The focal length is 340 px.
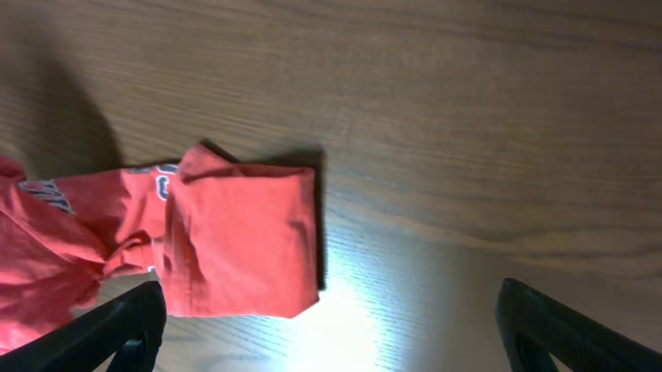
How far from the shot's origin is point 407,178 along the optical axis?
0.327 metres

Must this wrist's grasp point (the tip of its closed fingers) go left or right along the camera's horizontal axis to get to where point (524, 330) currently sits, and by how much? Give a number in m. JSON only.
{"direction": "right", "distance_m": 0.047}

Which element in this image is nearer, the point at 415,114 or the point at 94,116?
the point at 415,114

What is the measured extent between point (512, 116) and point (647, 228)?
146mm

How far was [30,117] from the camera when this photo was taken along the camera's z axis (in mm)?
430

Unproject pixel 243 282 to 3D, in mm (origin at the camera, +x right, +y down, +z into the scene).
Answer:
(-88, 103, 350)

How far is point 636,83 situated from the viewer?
0.272 m

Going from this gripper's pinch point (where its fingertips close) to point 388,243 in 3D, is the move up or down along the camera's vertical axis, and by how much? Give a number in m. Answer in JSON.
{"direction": "down", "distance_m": 0.025}

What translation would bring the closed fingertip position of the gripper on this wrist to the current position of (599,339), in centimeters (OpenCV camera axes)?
(5.2, -0.5, -3.1)

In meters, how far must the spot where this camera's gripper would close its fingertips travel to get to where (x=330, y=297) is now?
0.281

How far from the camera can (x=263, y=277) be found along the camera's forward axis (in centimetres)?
34.3

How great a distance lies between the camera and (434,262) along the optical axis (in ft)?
1.083

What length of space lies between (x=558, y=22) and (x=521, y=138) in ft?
0.328

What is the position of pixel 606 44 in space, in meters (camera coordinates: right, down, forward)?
(0.229, -0.115, 0.273)

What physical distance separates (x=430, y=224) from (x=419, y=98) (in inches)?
4.77

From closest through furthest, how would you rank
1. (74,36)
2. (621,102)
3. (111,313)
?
1. (111,313)
2. (621,102)
3. (74,36)

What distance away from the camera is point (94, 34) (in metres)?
0.391

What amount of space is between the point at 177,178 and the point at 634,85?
1.421 feet

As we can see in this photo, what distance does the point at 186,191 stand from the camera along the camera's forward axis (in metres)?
0.360

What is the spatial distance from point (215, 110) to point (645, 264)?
43.1 cm

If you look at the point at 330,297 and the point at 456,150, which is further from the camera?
the point at 330,297

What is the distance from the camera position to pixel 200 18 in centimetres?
35.6

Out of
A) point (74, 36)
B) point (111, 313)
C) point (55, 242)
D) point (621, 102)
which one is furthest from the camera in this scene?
point (74, 36)

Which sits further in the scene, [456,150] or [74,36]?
[74,36]

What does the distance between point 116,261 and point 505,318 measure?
0.408m

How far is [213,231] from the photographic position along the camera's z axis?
35.5cm

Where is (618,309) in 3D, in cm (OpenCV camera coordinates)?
(25.8, 11.2, 29.6)
